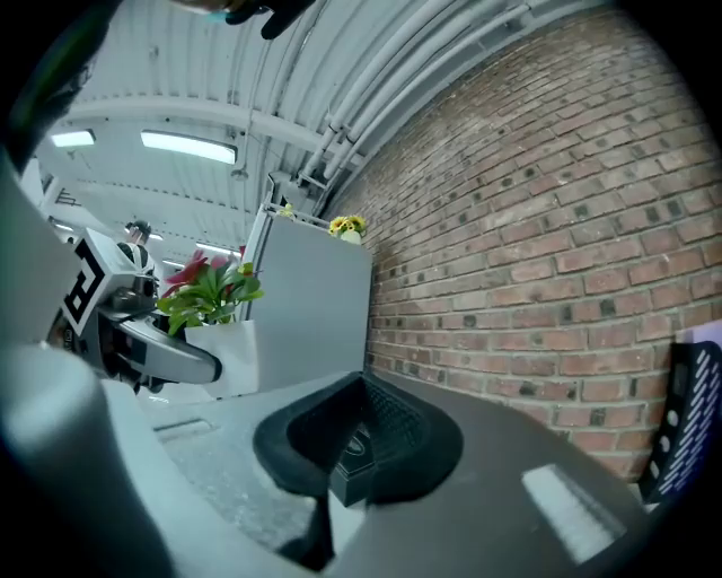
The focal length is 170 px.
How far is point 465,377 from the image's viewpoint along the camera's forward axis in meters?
0.431

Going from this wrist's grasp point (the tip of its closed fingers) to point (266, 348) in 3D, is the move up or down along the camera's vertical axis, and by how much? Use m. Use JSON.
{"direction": "down", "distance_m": 0.160}

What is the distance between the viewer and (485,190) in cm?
47.1

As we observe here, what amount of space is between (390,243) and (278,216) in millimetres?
554

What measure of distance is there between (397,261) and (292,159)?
1.976m

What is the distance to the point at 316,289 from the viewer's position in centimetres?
66.4

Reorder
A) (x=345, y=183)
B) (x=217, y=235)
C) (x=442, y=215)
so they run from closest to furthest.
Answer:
(x=442, y=215), (x=345, y=183), (x=217, y=235)

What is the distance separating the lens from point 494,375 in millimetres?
364

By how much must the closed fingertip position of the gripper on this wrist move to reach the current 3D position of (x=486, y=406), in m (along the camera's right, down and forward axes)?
(0.349, 0.276, 0.240)

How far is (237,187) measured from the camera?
2.088m

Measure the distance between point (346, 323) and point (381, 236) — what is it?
1.762 ft

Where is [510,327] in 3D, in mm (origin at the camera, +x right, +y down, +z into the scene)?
(394, 109, 361)

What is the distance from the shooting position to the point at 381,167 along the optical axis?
3.755ft

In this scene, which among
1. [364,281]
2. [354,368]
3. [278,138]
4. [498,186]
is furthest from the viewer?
[278,138]

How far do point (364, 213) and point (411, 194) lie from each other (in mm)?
466

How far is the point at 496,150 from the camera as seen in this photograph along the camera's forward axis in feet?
1.408

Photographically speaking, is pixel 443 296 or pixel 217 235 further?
pixel 217 235

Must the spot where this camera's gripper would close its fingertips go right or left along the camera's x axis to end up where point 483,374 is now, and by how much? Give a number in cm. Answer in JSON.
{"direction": "right", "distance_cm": 35.0}

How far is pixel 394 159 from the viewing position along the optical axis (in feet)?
3.330

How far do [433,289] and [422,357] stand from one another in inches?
9.90

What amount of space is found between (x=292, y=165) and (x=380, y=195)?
5.046 feet

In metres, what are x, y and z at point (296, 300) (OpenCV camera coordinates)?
(-0.244, 0.053, 0.613)

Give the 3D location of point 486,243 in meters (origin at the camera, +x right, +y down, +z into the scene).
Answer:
(0.392, -0.136, 0.457)

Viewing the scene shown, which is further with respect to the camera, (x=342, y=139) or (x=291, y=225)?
(x=342, y=139)

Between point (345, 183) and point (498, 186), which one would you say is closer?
point (498, 186)

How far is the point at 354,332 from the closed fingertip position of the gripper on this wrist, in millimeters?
644

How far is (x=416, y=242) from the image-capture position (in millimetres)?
718
